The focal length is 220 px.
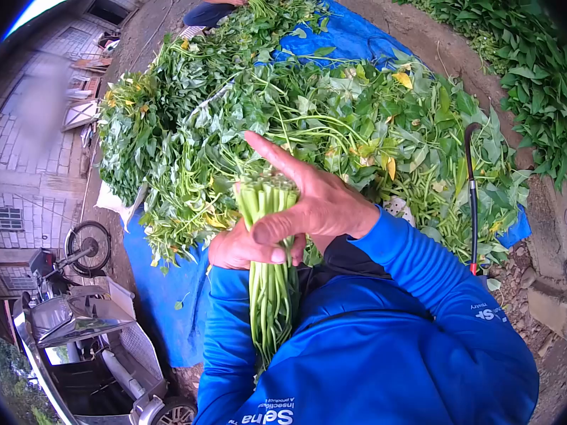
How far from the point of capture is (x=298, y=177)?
241 mm

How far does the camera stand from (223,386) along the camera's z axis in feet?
0.820

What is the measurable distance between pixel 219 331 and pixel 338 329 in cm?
19.4

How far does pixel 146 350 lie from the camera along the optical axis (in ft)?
3.649

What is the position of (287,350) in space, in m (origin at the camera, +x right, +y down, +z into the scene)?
(0.006, 0.230, 0.310)

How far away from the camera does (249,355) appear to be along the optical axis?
0.317 m

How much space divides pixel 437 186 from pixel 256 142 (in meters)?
0.604

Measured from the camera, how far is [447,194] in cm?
54.4

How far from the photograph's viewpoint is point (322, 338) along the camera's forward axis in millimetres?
301

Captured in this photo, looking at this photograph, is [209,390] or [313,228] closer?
[313,228]

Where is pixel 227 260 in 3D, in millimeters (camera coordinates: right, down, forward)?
(-80, 69, 300)

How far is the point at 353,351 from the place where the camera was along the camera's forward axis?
236 millimetres

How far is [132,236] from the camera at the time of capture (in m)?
1.421

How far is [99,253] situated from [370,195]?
2.538m

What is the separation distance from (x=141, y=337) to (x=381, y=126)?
1851 millimetres

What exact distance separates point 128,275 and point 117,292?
0.312 metres

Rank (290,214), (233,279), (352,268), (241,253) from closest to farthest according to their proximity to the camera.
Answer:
(290,214)
(241,253)
(233,279)
(352,268)

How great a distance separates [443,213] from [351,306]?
0.503 m

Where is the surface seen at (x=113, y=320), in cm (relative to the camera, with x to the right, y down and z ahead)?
(-122.2, 76.2, 105.9)

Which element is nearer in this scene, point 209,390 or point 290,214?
point 290,214

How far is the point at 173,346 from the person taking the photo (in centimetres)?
115.2

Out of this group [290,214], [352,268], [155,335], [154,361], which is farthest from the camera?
[155,335]
